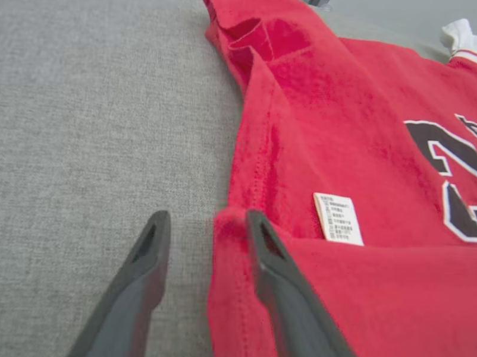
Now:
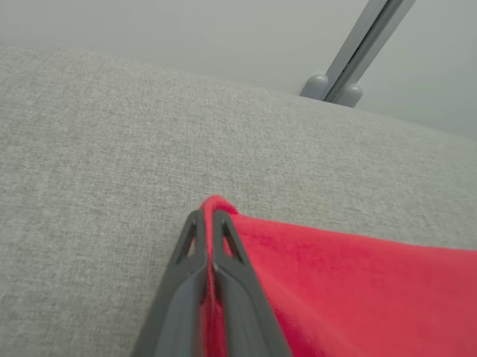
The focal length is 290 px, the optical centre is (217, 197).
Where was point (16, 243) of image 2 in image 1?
[75, 43]
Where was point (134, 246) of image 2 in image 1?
[147, 51]
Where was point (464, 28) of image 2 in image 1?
out of view
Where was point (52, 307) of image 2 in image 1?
[103, 71]
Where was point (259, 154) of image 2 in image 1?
hidden
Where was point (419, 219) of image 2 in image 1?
hidden
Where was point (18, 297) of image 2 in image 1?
[83, 66]
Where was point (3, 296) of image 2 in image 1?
[74, 64]
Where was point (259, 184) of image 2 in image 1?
hidden
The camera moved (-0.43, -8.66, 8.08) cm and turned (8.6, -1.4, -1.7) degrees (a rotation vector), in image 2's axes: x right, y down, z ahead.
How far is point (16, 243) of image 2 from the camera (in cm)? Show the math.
Match in image 1: (75, 43)
Lens distortion: small
Without the rotation = (75, 43) rotated by (-8.6, 1.4, 1.7) degrees = (96, 93)
Parallax in y = 93 − 243 = -150 px
Pixels from centre = 93 − 197 = -104 px
Depth = (focal length × move down − pixels from centre × move ahead) / parallax = (290 × (-8.66) − (-104) × 8.08) / (-150) = (-2511.4 − (-840.32)) / (-150) = -1671.08 / (-150) = 11.1 cm
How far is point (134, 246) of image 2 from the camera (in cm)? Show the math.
Match in image 1: (147, 51)
Lens distortion: small
Without the rotation = (147, 51) rotated by (-8.6, 1.4, 1.7) degrees = (162, 101)
Parallax in y = 101 − 246 = -145 px
Pixels from centre = 101 − 197 = -96 px
Depth = (focal length × move down − pixels from centre × move ahead) / parallax = (290 × (-8.66) − (-96) × 8.08) / (-145) = (-2511.4 − (-775.68)) / (-145) = -1735.72 / (-145) = 12.0 cm
